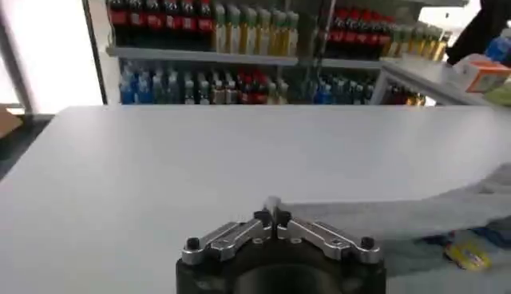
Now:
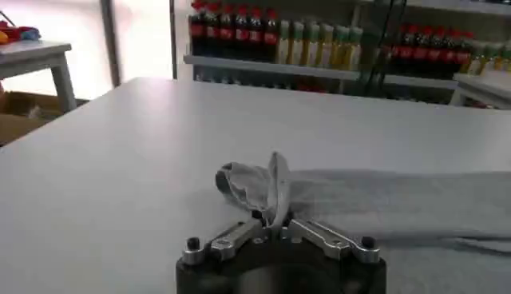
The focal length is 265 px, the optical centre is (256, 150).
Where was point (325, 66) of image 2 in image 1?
[264, 53]
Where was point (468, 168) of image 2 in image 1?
[419, 190]
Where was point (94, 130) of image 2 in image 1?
[39, 218]
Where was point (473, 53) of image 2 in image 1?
[392, 36]
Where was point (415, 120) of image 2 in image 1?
[366, 131]
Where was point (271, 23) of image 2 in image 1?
[205, 8]
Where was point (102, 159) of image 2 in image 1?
[67, 268]
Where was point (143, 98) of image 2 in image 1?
[85, 145]
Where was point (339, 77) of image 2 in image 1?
[278, 63]
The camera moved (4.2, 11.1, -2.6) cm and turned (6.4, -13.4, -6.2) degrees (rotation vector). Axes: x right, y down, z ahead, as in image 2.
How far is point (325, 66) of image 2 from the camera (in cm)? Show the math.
Match in image 1: (264, 53)
Lens distortion: small
With the camera's turn undone = (264, 53) rotated by (-6.4, 13.4, 6.2) degrees = (335, 87)
Disparity in y = 87 - 66 = 21 px
Pixels from centre = 87 - 150 = -63 px
Depth = (focal length * move down - pixels from centre * move ahead) / disparity = (265 * 11.1 - (-63) * (-2.6)) / 21 = (2941.5 - 163.8) / 21 = 2777.7 / 21 = 132.3 cm
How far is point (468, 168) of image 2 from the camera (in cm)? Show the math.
Match in image 1: (419, 190)
Lens distortion: small
With the camera's turn undone = (419, 190) rotated by (-6.4, 13.4, 6.2) degrees = (519, 258)
Disparity in y = 258 - 168 = 90 px
Pixels from centre = 258 - 150 = 108 px
Depth = (focal length * move down - pixels from centre * move ahead) / disparity = (265 * 11.1 - 108 * (-2.6)) / 90 = (2941.5 - (-280.8)) / 90 = 3222.3 / 90 = 35.8 cm
